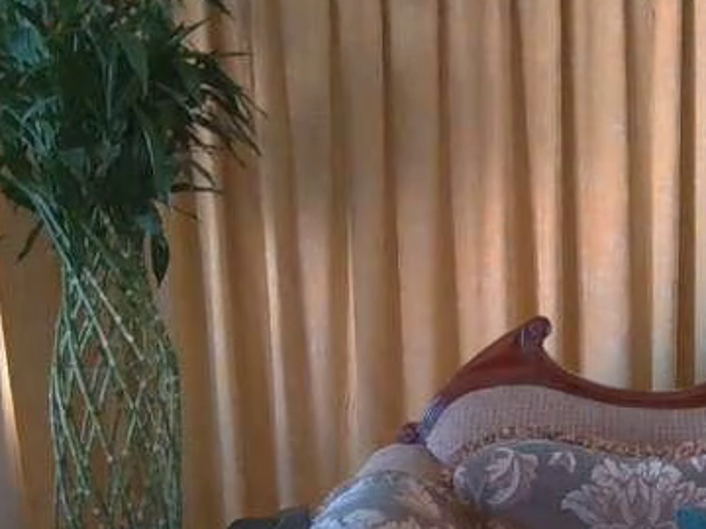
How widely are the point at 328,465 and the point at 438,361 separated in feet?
1.675

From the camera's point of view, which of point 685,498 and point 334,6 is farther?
point 334,6

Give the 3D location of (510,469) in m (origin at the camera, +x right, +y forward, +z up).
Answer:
(0.323, 1.533, -0.421)

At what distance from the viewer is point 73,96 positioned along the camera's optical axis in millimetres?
1785

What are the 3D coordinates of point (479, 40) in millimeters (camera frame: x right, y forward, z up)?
(380, 2337, 663)

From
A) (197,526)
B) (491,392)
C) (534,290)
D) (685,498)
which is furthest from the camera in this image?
(197,526)

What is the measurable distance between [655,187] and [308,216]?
106.2cm

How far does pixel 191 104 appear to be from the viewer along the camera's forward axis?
1985 millimetres

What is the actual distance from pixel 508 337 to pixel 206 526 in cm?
134.8

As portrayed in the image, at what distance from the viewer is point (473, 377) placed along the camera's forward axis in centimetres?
183.7

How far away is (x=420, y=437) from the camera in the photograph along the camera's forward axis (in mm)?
1844

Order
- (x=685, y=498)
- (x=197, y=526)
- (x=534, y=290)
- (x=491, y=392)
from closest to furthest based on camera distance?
(x=685, y=498)
(x=491, y=392)
(x=534, y=290)
(x=197, y=526)

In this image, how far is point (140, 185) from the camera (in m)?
1.867

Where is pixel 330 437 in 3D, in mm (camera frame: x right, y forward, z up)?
(-72, 2522, -570)

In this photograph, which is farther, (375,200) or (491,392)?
(375,200)

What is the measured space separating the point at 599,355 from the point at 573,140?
25.69 inches

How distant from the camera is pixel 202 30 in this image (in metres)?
2.537

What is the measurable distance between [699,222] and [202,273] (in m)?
1.550

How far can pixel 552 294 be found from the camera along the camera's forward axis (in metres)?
2.309

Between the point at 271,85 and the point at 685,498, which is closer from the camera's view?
the point at 685,498

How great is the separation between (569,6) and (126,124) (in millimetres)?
1290

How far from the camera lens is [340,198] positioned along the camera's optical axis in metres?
2.465

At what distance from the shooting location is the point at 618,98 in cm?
223.1
